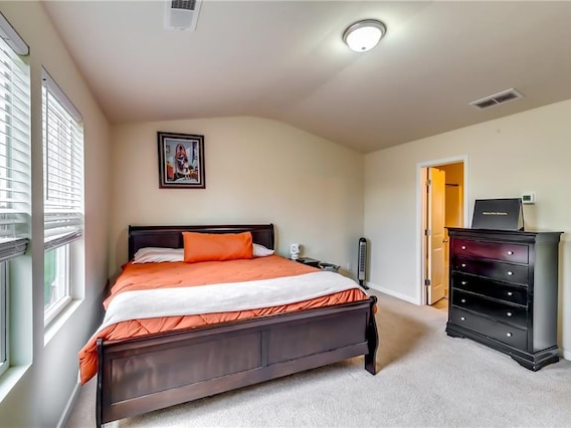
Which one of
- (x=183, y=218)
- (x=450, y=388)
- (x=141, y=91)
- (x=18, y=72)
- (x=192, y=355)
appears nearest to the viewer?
(x=18, y=72)

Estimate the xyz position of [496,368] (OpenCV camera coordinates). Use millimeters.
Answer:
(1805, 1326, 2522)

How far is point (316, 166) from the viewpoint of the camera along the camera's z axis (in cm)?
470

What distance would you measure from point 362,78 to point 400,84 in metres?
0.37

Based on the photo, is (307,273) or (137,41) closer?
(137,41)

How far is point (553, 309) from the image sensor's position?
8.81 feet

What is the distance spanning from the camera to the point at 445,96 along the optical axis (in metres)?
2.89

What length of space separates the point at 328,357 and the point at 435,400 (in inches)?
30.9

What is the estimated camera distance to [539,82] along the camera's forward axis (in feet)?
8.12

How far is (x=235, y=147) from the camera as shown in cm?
411

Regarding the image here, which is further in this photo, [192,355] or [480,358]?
[480,358]

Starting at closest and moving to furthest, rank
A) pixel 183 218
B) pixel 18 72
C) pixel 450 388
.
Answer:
pixel 18 72
pixel 450 388
pixel 183 218

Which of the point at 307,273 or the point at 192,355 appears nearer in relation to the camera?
the point at 192,355

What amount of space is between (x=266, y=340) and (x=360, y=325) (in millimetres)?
820

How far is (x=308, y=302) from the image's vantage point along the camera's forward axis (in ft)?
7.14

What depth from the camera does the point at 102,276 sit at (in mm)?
3007

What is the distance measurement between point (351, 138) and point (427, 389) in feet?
11.1

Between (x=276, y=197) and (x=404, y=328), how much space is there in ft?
7.89

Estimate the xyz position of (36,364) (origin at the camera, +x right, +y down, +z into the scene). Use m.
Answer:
(-1.21, 0.73, 1.36)

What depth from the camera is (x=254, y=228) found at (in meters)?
4.13

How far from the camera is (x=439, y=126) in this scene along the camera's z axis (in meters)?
3.55

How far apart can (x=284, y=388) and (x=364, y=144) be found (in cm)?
365

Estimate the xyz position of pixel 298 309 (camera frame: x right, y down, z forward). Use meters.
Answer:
(0.09, 0.71, 2.12)
